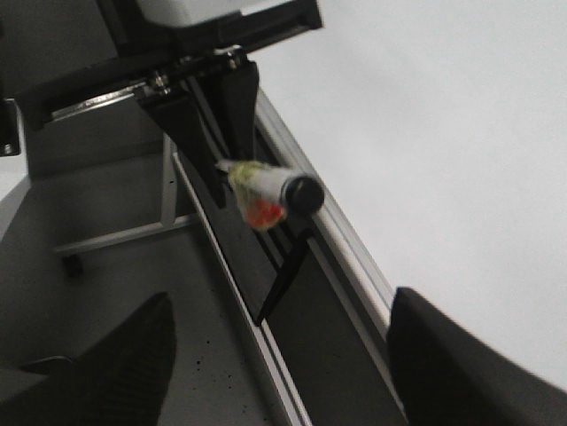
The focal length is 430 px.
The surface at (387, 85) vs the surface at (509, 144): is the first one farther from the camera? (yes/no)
Yes.
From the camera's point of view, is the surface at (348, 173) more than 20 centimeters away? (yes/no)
Yes.
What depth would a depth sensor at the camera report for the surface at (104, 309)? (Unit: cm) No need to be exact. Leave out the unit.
113
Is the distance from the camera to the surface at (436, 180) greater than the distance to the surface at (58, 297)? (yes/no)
No.
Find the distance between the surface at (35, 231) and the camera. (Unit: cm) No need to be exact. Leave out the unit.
122
